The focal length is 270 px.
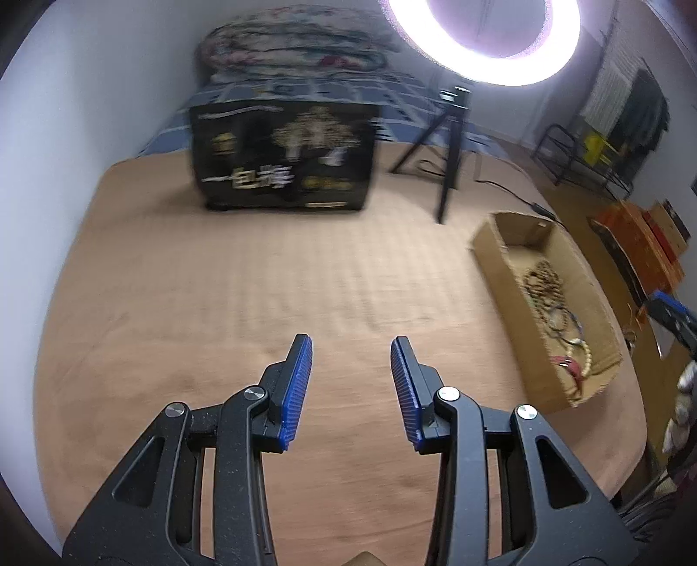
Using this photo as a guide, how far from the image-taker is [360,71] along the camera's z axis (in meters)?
0.84

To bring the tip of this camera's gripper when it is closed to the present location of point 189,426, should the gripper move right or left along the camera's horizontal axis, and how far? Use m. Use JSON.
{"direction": "left", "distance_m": 0.048}

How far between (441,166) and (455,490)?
543 mm

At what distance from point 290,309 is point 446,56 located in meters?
0.35

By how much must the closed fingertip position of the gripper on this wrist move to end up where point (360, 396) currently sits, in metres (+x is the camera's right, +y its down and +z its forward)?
(0.010, 0.075, 0.093)

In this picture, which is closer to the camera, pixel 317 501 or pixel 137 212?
pixel 317 501

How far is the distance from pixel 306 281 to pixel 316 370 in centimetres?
9.8

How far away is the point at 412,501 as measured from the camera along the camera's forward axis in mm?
169

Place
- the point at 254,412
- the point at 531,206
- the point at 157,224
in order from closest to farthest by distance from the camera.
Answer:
the point at 254,412, the point at 157,224, the point at 531,206

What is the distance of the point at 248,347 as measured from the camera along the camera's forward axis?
0.23 m

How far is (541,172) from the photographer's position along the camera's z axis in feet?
4.74

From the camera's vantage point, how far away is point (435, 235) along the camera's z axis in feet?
1.19

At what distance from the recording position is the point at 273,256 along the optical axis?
0.30 meters

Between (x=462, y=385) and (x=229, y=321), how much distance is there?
0.797 ft

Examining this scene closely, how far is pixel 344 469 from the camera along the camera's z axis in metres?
0.18

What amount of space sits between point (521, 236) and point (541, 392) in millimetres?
244

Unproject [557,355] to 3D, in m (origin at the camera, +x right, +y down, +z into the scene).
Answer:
(0.275, 0.107, 0.264)

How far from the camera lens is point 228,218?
0.32 m

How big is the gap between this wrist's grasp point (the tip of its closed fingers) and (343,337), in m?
0.13

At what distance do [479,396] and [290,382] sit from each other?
23.4 cm

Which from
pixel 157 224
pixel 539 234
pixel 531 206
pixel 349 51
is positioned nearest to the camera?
pixel 157 224

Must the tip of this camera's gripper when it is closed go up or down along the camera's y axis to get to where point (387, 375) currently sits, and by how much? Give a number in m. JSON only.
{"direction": "down", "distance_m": 0.060}

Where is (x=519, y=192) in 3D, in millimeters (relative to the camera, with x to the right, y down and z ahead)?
(387, -188, 502)

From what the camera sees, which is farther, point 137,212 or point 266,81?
point 266,81

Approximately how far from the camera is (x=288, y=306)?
266 millimetres

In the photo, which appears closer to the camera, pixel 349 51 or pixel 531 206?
pixel 531 206

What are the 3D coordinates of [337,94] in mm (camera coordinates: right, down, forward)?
(-38, -574, 717)
